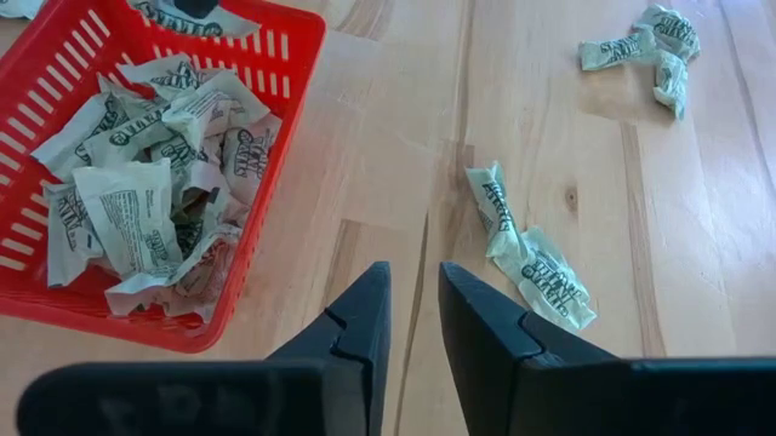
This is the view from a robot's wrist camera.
Question: can u tell if the red basket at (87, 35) is left or right of gripper
Answer: Left.

Question: In this picture, how far from the camera is the red basket?
Answer: Approximately 181 mm.

Question: Identify whether the end effector should move up or down in the wrist image to point at the red basket.
Answer: Up.

